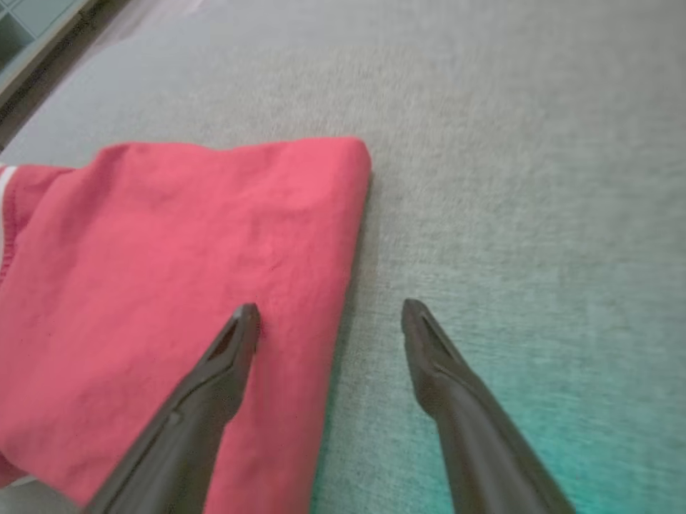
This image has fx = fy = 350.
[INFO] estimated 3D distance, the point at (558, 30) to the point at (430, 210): 10.6 cm.
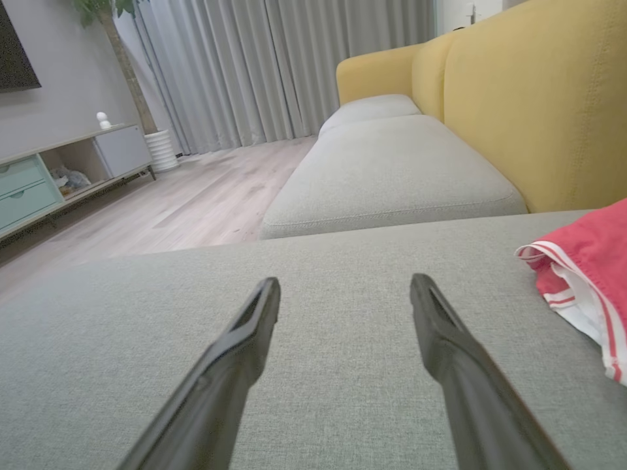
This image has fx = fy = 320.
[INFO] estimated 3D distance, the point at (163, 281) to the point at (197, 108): 380.5 cm.
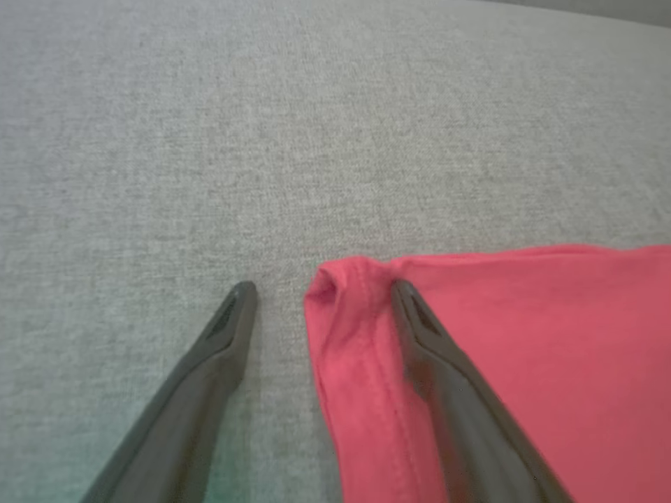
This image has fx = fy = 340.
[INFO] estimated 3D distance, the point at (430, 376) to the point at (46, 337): 9.6 cm.
